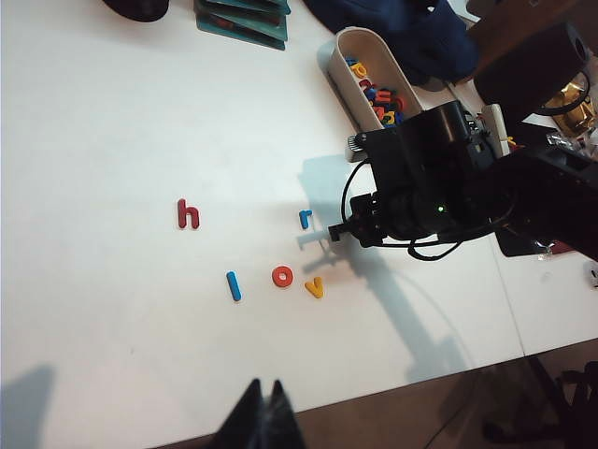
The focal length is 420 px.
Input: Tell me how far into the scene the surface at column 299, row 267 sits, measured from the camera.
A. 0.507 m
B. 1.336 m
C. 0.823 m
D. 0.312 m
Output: A.
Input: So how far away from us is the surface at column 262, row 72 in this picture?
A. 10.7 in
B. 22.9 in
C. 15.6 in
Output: B.
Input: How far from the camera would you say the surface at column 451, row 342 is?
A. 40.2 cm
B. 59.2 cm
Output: B.
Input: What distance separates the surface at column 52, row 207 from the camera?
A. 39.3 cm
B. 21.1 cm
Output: A.
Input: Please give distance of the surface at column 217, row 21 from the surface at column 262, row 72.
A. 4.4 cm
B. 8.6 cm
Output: B.
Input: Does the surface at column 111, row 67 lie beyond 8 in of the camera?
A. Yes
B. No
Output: A.
